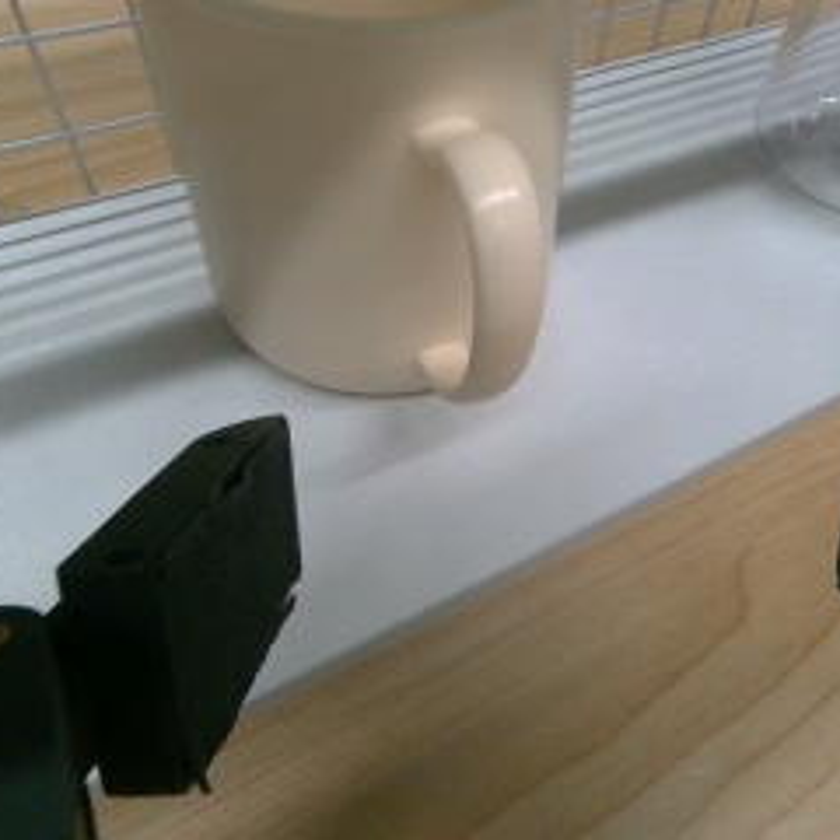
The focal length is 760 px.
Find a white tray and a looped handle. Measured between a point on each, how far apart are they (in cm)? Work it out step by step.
White tray: at (15, 358), depth ≈ 18.1 cm
Looped handle: at (474, 369), depth ≈ 12.9 cm
Difference across the image ≈ 11.2 cm
Depth difference = 18.1 - 12.9 = 5.2 cm
Distance = √(difference across the image² + depth difference²) = √(11.2² + 5.2²) = 12.3 cm
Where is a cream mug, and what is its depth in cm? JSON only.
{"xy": [365, 113], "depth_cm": 11.7}
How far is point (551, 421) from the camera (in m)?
0.184
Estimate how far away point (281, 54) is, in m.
0.111
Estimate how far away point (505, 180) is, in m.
0.110
